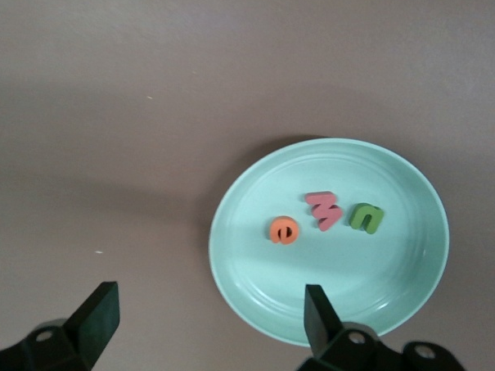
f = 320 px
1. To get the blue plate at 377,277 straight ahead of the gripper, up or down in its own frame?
down
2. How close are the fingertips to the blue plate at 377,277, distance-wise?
~19.4 cm
